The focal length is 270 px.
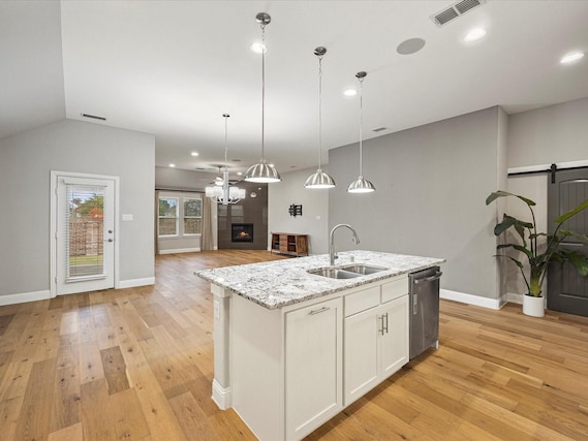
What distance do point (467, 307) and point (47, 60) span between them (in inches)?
237

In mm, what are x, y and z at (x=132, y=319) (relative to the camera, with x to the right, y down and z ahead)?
(-2164, 1335, 3686)

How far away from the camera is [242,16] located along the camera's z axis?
85.9 inches

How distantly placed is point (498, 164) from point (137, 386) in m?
5.13

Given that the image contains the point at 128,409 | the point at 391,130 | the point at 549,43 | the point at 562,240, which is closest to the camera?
the point at 128,409

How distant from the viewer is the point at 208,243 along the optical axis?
10733mm

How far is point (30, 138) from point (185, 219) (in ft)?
20.5

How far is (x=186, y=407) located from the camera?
2.02 metres

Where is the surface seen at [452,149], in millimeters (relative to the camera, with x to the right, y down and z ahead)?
(2574, -1158, 4421)

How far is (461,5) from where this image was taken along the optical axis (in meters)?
2.07

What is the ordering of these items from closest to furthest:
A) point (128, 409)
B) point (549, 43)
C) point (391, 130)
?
point (128, 409), point (549, 43), point (391, 130)

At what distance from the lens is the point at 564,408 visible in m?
2.00

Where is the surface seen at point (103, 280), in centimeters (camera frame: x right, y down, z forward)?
(-344, 109, 497)

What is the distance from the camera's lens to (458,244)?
4358mm

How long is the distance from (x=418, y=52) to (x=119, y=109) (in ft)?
13.6

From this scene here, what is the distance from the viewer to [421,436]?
1.75 meters

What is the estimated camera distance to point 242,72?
306 cm

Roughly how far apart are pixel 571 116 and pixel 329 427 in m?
5.07

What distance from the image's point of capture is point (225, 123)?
4762mm

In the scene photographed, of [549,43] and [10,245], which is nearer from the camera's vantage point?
[549,43]

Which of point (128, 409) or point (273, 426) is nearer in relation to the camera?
point (273, 426)

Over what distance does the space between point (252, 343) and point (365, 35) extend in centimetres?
269

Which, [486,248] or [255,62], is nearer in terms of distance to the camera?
[255,62]
